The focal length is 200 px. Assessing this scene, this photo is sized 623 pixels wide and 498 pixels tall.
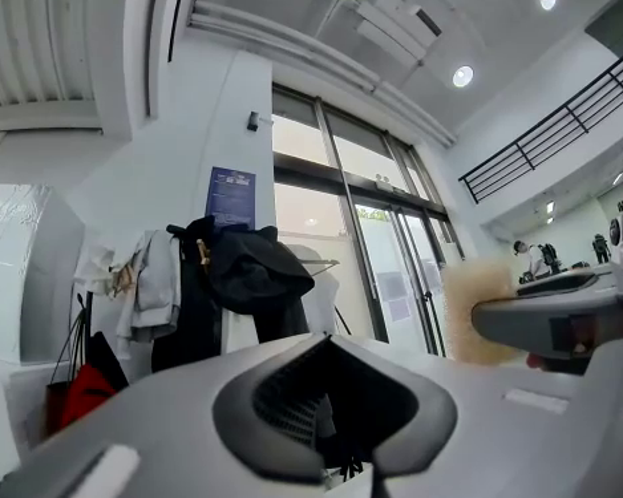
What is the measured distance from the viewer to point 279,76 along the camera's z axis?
2.557 m

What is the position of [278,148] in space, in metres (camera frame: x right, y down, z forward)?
(-0.393, -1.160, 2.128)

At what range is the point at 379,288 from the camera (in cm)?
202.4

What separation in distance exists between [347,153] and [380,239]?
55.74 inches

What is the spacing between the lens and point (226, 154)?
4.335 ft

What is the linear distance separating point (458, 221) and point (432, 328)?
248.4 cm

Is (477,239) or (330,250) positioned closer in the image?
(330,250)

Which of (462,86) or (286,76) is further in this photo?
(462,86)

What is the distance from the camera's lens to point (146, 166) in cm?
101.6

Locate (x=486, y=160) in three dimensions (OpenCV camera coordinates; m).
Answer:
(4.350, -2.171, 3.653)

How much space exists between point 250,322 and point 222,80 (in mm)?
2394

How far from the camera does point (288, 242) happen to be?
175.4cm

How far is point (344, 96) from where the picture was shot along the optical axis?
9.980 feet

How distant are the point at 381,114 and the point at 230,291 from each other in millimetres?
4442

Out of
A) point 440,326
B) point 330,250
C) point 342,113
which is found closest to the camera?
point 330,250

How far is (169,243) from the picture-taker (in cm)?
70.5

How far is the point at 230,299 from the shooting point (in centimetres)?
59.3

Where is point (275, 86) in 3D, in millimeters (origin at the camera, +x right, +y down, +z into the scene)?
(-614, -2609, 2642)

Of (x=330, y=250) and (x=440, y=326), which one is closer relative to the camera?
(x=330, y=250)

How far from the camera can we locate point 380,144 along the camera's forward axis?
3.547m

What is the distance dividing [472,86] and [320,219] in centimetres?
564.2

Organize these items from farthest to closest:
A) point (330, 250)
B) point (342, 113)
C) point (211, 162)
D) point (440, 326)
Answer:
point (342, 113), point (440, 326), point (330, 250), point (211, 162)

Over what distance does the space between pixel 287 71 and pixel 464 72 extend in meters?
3.863
